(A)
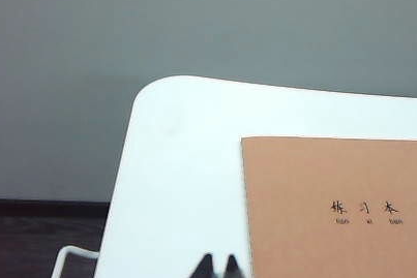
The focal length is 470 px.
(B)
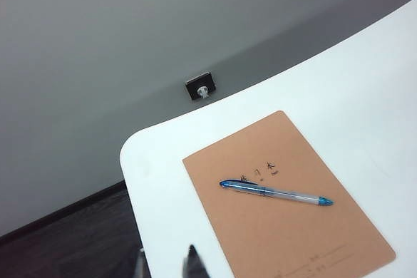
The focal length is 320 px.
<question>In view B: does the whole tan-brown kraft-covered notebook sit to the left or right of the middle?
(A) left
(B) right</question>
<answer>B</answer>
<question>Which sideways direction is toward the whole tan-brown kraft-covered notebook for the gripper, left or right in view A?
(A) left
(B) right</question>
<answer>B</answer>
